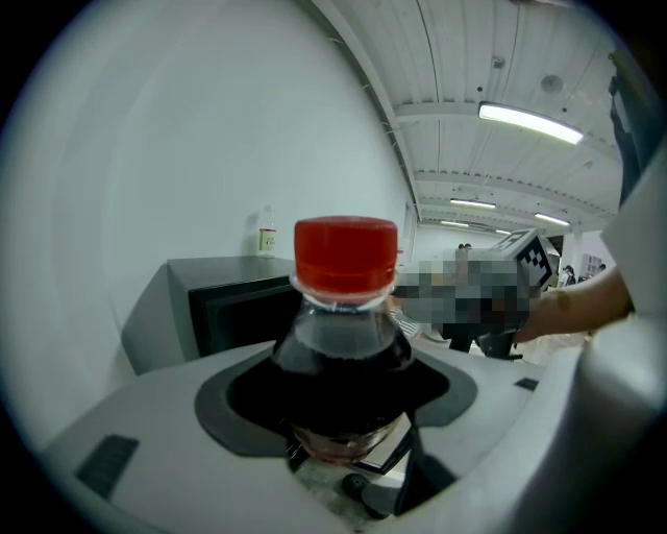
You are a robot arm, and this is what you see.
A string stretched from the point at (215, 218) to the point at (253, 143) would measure 33 cm.
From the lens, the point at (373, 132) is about 137 cm away.
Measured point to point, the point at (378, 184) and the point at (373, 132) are 57 cm apart.
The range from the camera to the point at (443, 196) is 378 cm.
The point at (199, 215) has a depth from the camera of 39 cm.
